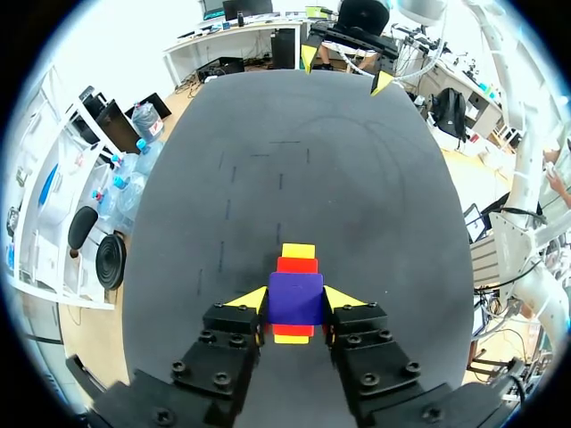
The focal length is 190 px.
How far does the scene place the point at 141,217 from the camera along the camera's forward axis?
282 millimetres

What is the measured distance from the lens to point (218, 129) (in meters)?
0.36

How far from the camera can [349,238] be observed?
0.27m

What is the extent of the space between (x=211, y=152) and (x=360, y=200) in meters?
0.30

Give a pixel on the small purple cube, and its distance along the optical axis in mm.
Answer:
[294,293], 98 mm

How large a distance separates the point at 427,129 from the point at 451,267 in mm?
366

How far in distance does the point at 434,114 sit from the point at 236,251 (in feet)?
6.52

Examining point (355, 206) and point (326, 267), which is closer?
point (326, 267)

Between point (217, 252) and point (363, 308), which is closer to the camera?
point (363, 308)

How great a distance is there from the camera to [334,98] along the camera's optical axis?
1.323 ft

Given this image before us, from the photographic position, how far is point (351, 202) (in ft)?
0.95

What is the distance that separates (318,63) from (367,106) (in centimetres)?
231.9

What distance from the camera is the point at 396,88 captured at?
1.486 ft

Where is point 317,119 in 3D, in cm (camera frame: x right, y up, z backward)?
(5.0, 21.6, -36.8)

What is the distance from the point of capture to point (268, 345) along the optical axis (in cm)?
21.1

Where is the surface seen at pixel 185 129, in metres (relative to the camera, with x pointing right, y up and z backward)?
(-0.271, 0.219, -0.370)

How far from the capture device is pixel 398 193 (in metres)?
0.30

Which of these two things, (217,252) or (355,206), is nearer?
(217,252)
